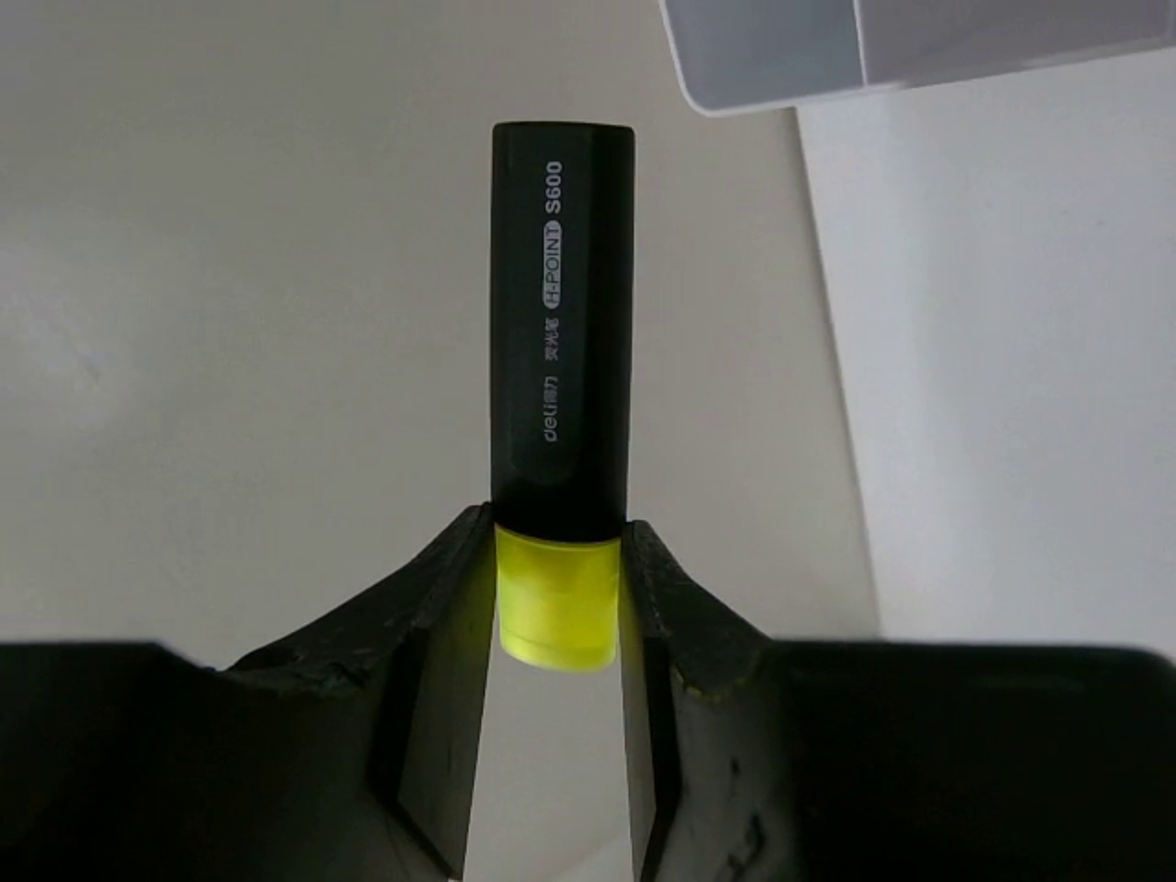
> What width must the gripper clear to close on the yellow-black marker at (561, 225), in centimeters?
2.5 centimeters.
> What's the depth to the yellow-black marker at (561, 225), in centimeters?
11.8 centimeters.
